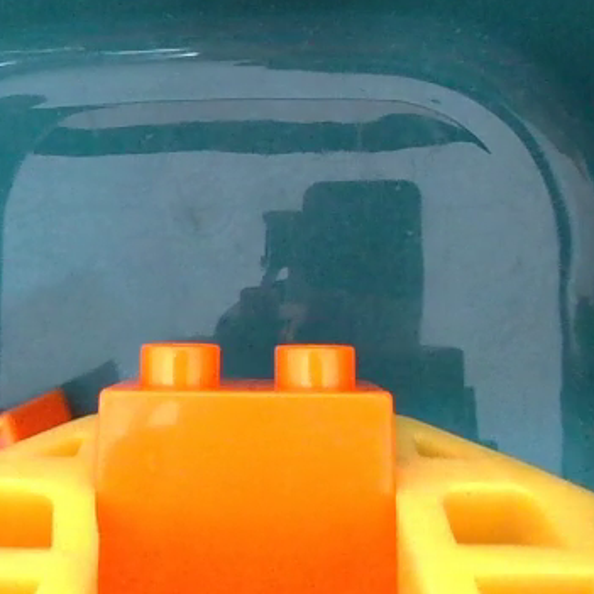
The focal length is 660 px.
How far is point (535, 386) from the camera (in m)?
0.11
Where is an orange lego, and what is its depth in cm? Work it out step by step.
Location: (244, 495)
Edge pixels: (95, 478), (393, 478)
Apparent size = 393 − 95 = 298 px
Physical size ≈ 3.1 cm
Depth = focal length × physical size ÷ apparent size = 660 × 3.1 ÷ 298 = 6.9 cm
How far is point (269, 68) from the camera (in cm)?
11.8
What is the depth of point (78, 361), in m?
0.12
